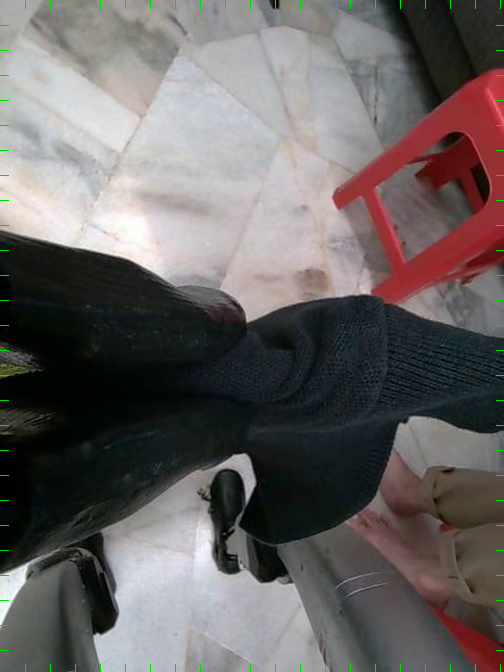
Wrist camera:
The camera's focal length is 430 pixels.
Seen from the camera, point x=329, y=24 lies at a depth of 116 cm.
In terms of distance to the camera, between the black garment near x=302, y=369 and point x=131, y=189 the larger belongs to point x=131, y=189.
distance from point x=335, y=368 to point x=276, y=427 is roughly 2 cm
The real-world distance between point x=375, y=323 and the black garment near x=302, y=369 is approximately 2 cm.
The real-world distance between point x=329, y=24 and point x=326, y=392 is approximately 139 cm.
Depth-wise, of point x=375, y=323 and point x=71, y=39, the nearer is point x=375, y=323.
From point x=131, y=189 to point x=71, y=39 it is 38 cm.
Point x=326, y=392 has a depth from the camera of 9 cm.
